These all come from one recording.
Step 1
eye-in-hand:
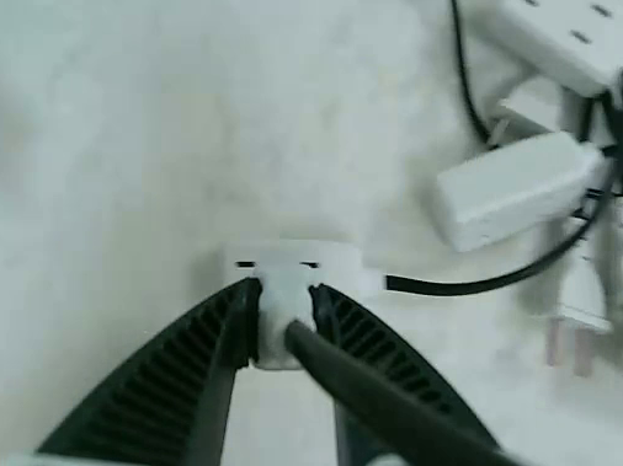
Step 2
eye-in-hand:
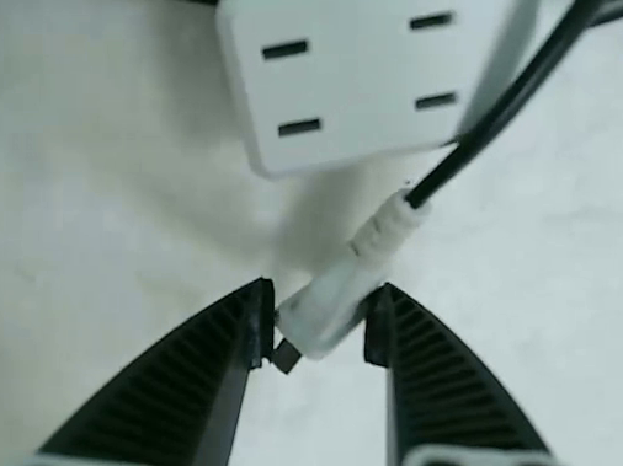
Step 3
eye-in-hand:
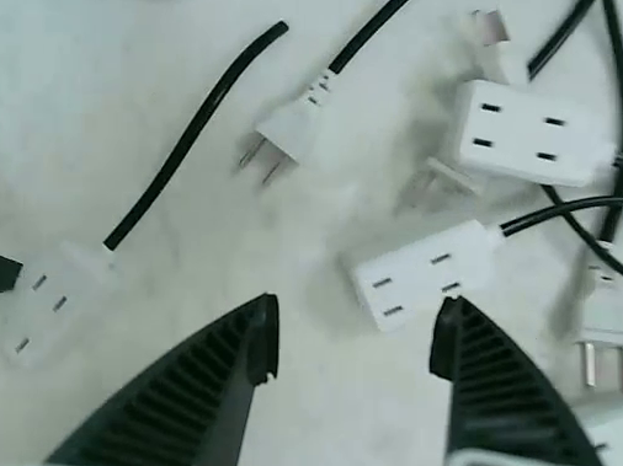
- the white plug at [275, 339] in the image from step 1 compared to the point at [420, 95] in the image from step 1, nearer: the white plug at [275, 339] in the image from step 1
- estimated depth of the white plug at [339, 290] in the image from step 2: 121 mm
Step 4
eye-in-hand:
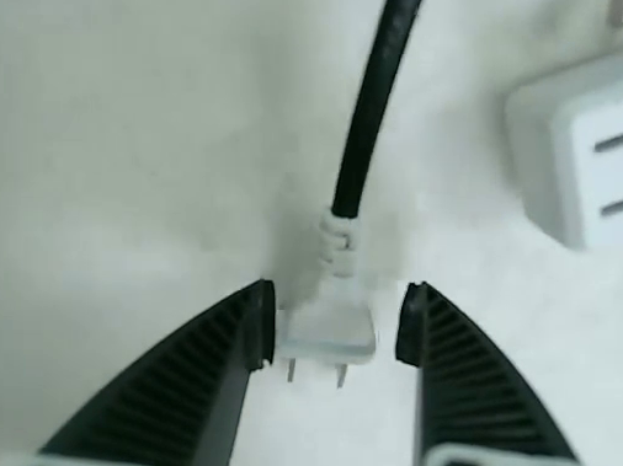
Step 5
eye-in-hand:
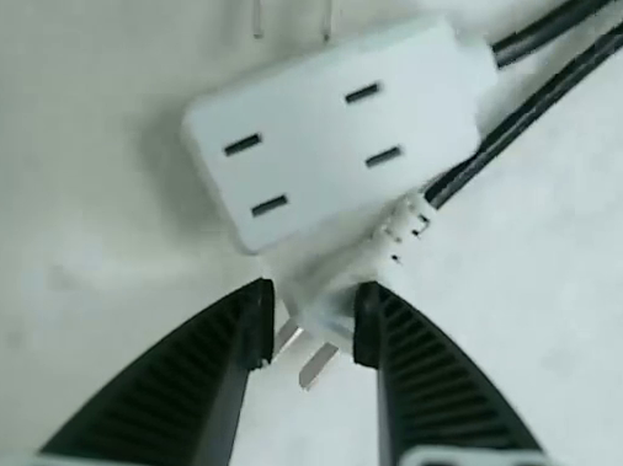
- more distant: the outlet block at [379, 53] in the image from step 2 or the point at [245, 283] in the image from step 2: the point at [245, 283] in the image from step 2
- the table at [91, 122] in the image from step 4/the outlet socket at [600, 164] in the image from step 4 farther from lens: the table
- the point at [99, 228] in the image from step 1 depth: 224 mm
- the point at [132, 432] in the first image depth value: 86 mm
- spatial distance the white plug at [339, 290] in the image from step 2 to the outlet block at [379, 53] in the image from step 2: 53 mm
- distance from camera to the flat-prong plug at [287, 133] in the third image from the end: 228 mm
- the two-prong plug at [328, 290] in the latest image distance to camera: 129 mm
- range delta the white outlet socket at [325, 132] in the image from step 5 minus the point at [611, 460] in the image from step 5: -60 mm
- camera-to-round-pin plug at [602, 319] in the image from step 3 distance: 200 mm
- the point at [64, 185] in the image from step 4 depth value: 122 mm
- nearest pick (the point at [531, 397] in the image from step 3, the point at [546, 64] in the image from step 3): the point at [531, 397] in the image from step 3
